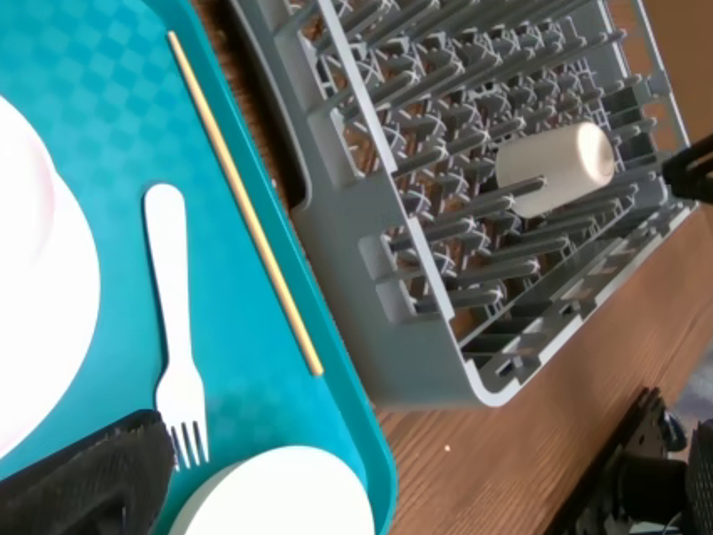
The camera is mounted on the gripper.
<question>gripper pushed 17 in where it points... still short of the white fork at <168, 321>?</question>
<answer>nope</answer>
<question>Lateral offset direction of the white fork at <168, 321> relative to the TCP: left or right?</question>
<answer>left</answer>
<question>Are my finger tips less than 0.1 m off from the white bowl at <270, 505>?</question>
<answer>nope</answer>
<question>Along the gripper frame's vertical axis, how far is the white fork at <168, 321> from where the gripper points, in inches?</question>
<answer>down: 3.9 in</answer>
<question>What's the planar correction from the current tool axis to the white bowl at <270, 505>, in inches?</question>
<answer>left: 3.4 in, down: 7.2 in</answer>
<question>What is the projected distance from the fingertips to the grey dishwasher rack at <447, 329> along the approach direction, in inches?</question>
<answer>8.0 in</answer>
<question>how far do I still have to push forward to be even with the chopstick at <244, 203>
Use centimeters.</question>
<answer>25.6 cm</answer>
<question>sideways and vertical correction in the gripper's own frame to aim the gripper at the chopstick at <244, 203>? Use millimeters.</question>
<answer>left: 121 mm, down: 58 mm</answer>
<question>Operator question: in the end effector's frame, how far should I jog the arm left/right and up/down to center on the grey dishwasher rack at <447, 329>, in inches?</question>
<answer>right: 0.4 in, down: 4.6 in</answer>
